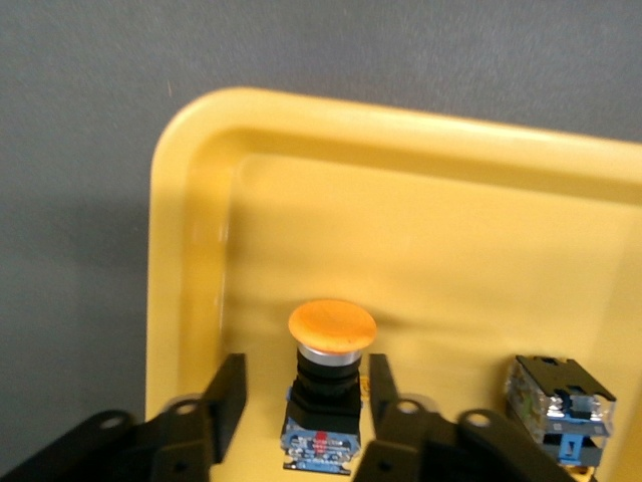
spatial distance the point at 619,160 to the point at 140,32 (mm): 208
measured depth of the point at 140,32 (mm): 171
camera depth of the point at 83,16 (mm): 170
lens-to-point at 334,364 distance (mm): 162
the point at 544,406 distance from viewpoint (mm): 170
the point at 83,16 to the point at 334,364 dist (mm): 187
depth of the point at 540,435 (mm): 172
